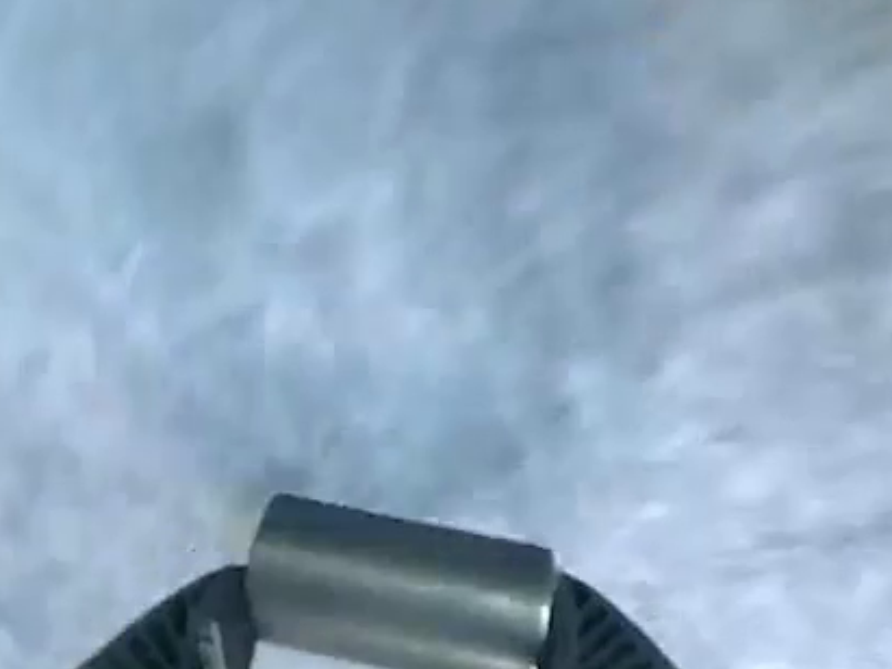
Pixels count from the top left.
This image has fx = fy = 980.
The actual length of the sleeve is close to 36 millimeters.
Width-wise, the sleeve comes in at 18 millimeters.
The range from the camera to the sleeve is 114 millimeters.
